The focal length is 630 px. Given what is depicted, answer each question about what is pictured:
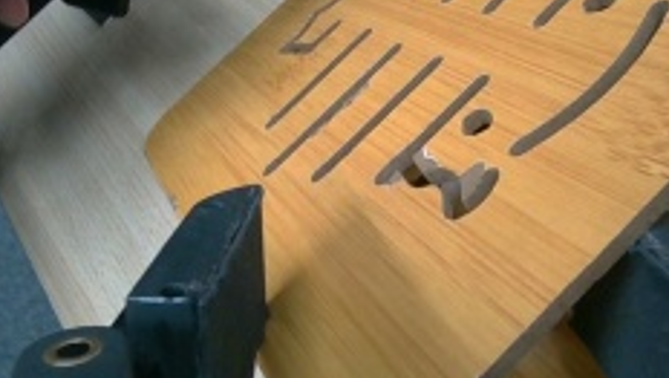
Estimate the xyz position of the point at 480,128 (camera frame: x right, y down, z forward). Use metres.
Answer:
(0.027, -0.011, 0.115)

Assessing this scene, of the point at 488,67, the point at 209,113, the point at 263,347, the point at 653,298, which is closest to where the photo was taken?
the point at 653,298

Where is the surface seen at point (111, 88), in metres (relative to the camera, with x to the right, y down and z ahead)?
(-0.077, -0.035, 0.220)

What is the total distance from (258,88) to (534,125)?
0.282 feet

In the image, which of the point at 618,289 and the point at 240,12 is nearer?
the point at 618,289

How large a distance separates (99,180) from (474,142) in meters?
0.133

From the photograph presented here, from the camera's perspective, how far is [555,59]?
0.360 feet

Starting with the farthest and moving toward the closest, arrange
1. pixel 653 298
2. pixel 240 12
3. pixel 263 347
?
1. pixel 240 12
2. pixel 263 347
3. pixel 653 298

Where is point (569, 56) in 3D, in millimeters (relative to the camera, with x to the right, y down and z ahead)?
(41, -23, 108)

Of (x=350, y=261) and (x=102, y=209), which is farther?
(x=102, y=209)

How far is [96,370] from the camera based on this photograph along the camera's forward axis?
6.2 centimetres

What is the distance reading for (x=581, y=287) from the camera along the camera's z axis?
75mm

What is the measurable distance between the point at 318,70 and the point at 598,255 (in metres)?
0.098

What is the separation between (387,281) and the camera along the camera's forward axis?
10.3 cm

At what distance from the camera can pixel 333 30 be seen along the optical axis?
0.163m

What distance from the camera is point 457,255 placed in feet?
0.321

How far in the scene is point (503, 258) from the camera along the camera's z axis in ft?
0.304

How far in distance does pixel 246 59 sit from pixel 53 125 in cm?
8.3

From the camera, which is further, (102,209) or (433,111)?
(102,209)

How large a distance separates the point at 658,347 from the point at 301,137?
0.089 m

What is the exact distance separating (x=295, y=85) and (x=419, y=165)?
0.055 m

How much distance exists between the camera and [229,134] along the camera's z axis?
0.162m

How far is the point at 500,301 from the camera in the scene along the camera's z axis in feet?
0.292
